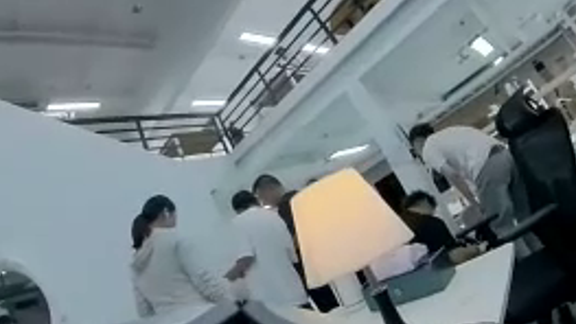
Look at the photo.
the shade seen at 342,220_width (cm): 17
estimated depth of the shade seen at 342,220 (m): 0.53
